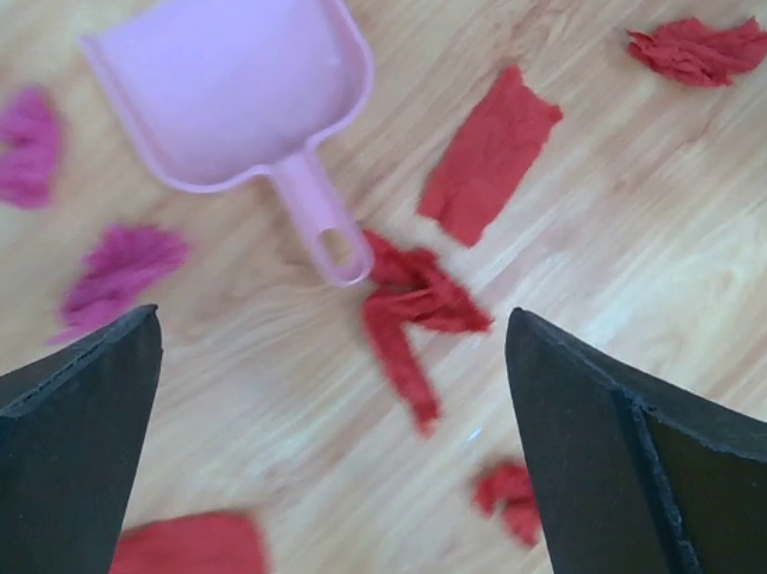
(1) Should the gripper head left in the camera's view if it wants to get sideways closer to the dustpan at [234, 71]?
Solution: yes
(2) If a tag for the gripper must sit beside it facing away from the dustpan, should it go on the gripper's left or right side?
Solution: right
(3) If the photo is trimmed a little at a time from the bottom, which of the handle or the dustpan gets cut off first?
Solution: the handle
